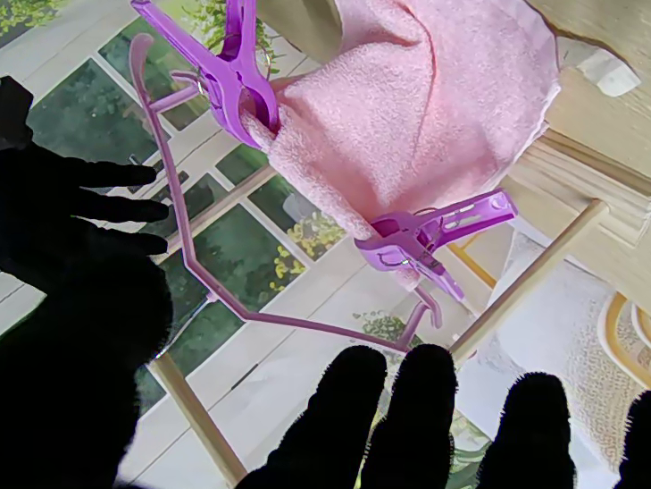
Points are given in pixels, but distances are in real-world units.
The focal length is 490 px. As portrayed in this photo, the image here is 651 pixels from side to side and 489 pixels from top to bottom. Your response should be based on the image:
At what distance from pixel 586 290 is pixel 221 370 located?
0.443m

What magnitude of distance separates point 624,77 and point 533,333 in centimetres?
33.9

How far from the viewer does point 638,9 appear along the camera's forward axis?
24.9cm

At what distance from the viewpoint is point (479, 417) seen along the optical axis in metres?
0.525

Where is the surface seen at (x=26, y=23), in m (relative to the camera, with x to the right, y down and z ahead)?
(-0.503, -0.370, 0.837)

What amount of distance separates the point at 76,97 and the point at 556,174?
705mm

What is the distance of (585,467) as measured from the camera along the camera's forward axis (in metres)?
0.489

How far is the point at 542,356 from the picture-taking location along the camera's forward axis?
536 mm

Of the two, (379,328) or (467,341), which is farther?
(379,328)

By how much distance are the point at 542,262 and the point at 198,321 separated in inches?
16.62

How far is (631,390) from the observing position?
50.6 cm

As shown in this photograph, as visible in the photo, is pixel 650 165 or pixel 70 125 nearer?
pixel 650 165

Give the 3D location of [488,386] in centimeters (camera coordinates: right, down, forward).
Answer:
(18.1, 15.8, 53.4)

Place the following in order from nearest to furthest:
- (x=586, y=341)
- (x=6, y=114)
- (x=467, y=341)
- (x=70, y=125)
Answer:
1. (x=6, y=114)
2. (x=467, y=341)
3. (x=586, y=341)
4. (x=70, y=125)

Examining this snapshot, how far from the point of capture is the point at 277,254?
64.2 centimetres

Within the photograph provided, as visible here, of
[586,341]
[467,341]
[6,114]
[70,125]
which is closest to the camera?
[6,114]

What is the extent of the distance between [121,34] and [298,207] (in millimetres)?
437

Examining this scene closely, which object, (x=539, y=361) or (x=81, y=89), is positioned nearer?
(x=539, y=361)

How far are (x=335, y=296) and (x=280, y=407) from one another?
151mm

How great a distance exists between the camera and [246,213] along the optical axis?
0.666 meters

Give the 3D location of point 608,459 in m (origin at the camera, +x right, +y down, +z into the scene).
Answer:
(0.291, 0.221, 0.486)

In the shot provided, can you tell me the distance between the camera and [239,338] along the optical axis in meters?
0.622

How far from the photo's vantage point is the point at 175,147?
717mm
